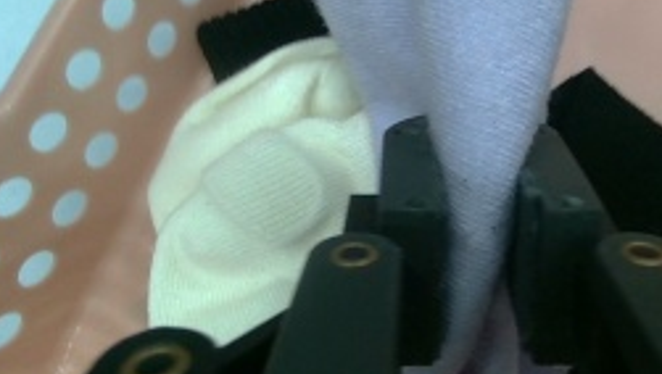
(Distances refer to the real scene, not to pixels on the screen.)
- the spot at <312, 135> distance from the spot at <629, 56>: 7.9cm
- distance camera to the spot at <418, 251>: 7.8cm
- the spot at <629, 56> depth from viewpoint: 12.6cm
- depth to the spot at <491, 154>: 8.4cm
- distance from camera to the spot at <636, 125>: 10.5cm
